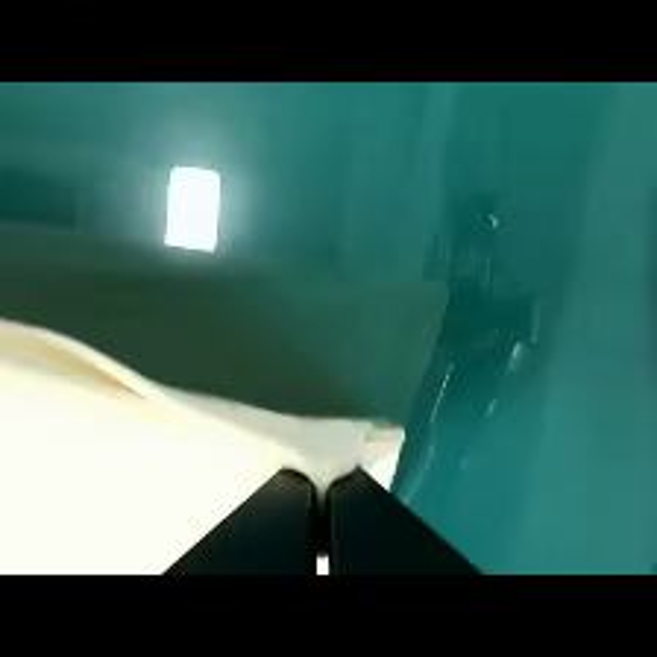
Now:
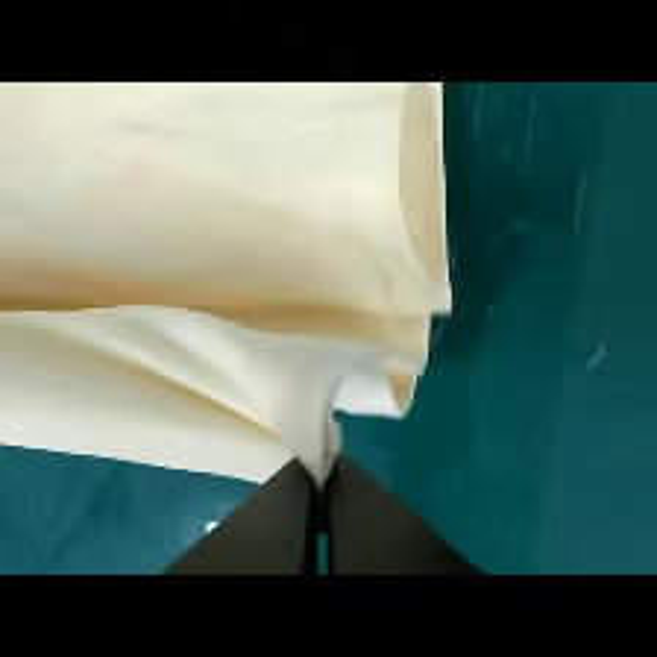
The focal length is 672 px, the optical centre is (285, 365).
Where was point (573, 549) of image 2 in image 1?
out of view
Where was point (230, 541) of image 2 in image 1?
on the gripper
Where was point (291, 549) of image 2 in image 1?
on the gripper
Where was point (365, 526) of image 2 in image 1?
on the gripper
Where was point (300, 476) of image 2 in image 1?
on the gripper
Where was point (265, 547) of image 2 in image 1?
on the gripper
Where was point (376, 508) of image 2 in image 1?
on the gripper
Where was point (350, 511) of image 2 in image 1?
on the gripper
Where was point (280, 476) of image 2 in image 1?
on the gripper
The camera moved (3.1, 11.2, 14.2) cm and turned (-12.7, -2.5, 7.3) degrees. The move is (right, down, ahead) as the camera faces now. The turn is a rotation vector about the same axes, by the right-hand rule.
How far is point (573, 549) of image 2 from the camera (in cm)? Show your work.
In image 1: out of view, so can't triangulate
Depth: about 29.1 cm
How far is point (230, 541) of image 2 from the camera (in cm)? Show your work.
In image 1: it moves with the camera, so can't triangulate
Depth: about 11.5 cm
